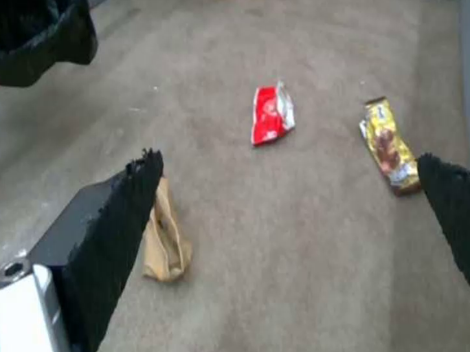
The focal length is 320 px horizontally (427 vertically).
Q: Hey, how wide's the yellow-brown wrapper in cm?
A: 7.2 centimeters.
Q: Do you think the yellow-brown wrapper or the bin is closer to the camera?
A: The bin.
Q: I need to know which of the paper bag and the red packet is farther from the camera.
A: The red packet.
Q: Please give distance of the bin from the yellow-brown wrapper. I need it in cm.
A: 74.5 centimeters.
